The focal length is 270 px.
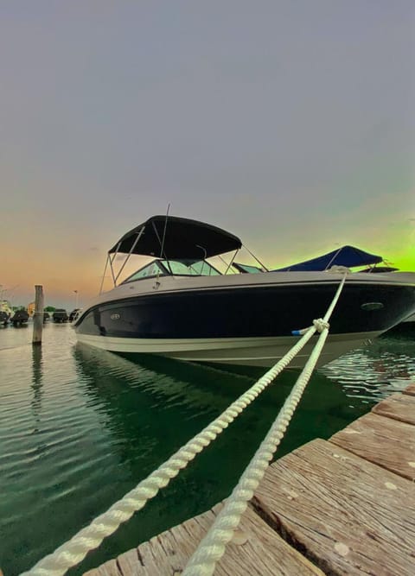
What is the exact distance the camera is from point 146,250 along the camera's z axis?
8031 millimetres

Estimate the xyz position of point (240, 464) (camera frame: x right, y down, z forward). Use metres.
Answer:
(0.33, 1.74, 2.63)

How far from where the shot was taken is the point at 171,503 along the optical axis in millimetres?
2145

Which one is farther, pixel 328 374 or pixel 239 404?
pixel 328 374

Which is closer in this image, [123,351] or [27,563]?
[27,563]

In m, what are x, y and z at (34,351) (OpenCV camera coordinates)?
(-6.72, 2.45, 10.37)

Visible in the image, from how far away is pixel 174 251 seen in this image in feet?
26.6

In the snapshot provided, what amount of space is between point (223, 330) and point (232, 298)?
0.72 meters

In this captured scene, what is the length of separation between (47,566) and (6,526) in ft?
6.37

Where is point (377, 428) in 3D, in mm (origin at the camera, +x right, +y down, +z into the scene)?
(958, 795, 1508)

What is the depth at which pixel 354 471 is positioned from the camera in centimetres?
113

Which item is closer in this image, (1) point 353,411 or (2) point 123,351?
(1) point 353,411

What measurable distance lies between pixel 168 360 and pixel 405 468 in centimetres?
663

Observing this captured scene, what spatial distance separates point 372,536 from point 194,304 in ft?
13.4

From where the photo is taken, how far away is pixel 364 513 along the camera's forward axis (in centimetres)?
92

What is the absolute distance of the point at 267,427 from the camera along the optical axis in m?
3.39

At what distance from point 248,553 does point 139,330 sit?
560 centimetres

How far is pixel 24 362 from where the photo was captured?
7.90 m

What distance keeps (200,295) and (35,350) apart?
9.24 metres

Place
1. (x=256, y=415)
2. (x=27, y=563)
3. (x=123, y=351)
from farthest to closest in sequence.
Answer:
(x=123, y=351) > (x=256, y=415) > (x=27, y=563)

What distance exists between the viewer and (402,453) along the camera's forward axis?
4.15 feet

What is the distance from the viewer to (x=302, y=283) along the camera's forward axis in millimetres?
4074

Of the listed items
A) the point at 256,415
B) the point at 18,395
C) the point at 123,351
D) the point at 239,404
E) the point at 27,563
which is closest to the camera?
the point at 239,404
